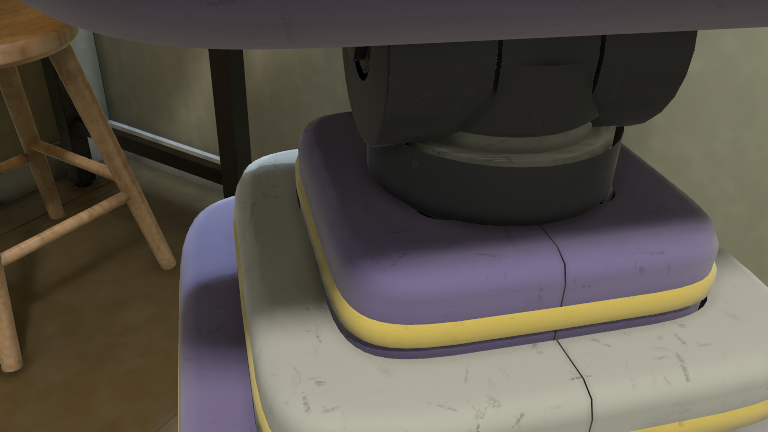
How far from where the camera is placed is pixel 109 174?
112.7 centimetres

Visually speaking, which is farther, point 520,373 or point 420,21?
point 520,373

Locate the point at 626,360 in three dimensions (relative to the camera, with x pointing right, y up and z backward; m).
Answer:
(0.105, -0.063, -0.295)

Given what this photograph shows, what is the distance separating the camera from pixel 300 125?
1272 millimetres

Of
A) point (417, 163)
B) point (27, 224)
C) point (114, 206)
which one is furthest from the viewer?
point (27, 224)

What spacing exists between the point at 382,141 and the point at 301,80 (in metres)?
0.955

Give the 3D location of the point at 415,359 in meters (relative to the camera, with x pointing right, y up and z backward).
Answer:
(0.014, -0.062, -0.292)

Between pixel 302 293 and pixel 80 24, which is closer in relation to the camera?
pixel 80 24

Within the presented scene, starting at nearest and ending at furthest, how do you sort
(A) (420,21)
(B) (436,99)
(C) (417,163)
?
(A) (420,21), (B) (436,99), (C) (417,163)

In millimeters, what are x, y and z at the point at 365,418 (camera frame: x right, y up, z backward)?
(-7, -79, -265)

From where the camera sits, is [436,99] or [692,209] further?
[692,209]

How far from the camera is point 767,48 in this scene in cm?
82.3

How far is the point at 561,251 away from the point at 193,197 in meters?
1.242

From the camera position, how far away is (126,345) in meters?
1.049

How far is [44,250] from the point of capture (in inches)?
49.48

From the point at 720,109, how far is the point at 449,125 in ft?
2.352

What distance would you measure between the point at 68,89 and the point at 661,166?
87.1 cm

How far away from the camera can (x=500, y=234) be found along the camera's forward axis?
30.2 centimetres

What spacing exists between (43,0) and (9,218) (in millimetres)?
1362

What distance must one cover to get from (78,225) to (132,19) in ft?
3.235

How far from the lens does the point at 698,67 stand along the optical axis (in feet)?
2.861

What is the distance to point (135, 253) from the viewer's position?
125.8 centimetres

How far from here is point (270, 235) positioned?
14.62 inches
